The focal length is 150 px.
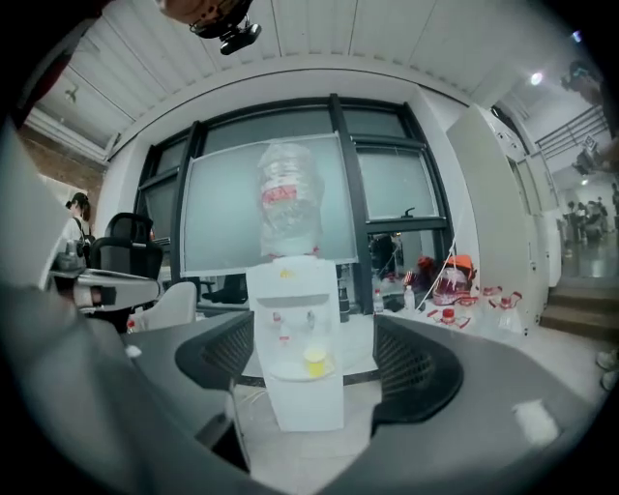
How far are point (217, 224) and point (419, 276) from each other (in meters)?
2.051

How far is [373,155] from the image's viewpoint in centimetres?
123.5

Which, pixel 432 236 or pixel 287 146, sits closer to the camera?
pixel 287 146

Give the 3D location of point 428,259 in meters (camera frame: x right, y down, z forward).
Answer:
(1.241, 0.168, 1.296)

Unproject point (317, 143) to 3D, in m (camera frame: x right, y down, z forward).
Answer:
(0.060, -0.976, 1.256)

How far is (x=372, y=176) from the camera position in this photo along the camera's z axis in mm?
1213

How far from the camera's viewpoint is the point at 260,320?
0.457 m

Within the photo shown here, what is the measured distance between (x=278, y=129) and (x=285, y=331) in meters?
1.848

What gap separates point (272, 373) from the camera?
41.7 cm

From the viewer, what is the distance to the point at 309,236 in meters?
0.545

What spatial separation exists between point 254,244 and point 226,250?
272 millimetres

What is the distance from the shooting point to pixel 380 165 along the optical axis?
1224 millimetres

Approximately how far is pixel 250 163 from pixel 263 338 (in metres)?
1.419

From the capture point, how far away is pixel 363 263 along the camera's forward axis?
107.0 centimetres

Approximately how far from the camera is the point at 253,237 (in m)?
1.182

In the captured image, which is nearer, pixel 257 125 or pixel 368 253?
pixel 368 253

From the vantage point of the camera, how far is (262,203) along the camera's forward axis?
55.3 centimetres

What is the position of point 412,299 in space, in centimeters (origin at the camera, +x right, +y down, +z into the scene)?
(66.6, 36.7, 81.7)

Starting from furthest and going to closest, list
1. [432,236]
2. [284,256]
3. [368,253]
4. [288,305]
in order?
1. [432,236]
2. [368,253]
3. [284,256]
4. [288,305]

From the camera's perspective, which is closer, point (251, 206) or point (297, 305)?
point (297, 305)

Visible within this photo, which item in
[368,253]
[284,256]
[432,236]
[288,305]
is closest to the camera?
[288,305]

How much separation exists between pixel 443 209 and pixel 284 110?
6.650 ft

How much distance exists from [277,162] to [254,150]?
1.042 meters
